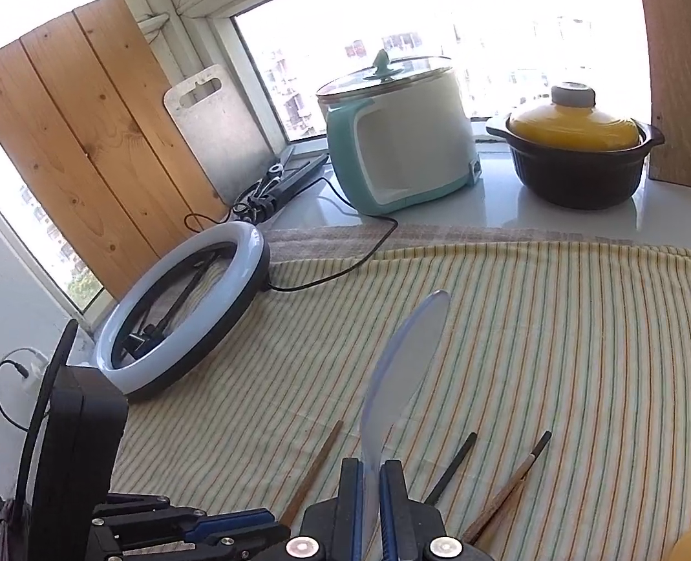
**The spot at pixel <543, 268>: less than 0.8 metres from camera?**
yes

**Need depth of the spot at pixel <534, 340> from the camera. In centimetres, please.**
Approximately 26.0 centimetres.

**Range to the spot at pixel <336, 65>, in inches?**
Depth: 23.5 inches.

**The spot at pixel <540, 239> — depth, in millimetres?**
Roughly 341 millimetres.

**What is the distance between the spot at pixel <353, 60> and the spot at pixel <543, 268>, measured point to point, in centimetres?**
Looks like 46.9 centimetres.

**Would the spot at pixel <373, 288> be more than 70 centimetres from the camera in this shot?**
no

